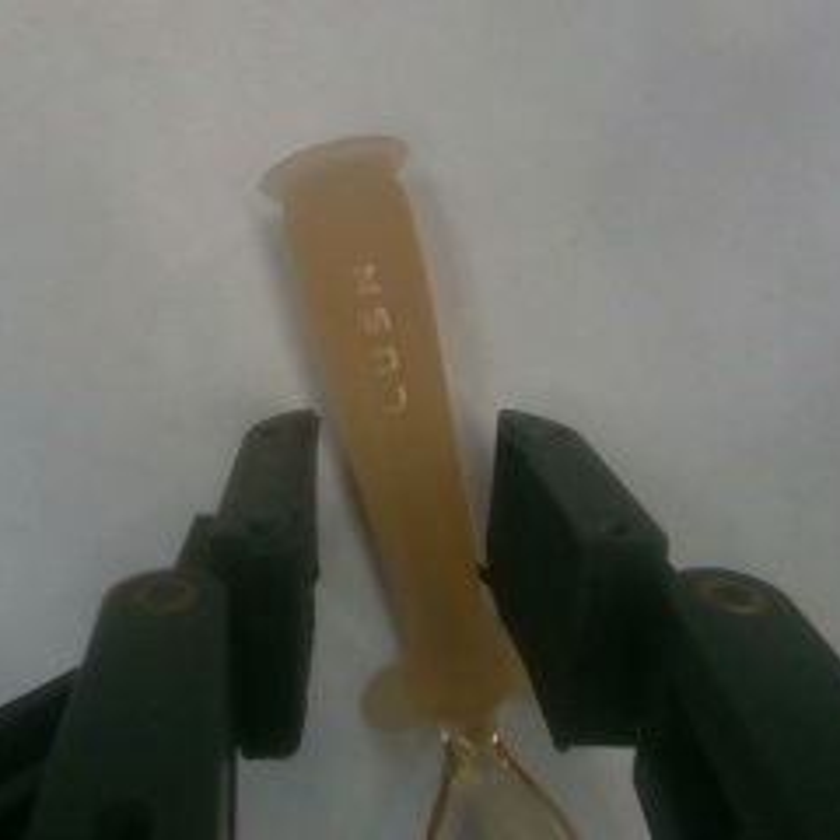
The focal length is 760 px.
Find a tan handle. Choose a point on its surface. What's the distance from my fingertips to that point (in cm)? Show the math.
Where the fingertips would meet: at (398, 465), depth ≈ 11.2 cm
Tan handle: at (337, 190), depth ≈ 9.8 cm
Forward = object depth - fingertip depth = 9.8 - 11.2 = -1.4 cm
Right of the fingertips ≈ -0.9 cm
Down from the fingertips ≈ -3.6 cm
Distance = √(forward² + right² + down²) = √((-1.4)² + (-0.9)² + (-3.6)²) = 4.0 cm
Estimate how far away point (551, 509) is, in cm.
7.6
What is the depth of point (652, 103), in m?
0.117
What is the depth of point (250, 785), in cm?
11.5
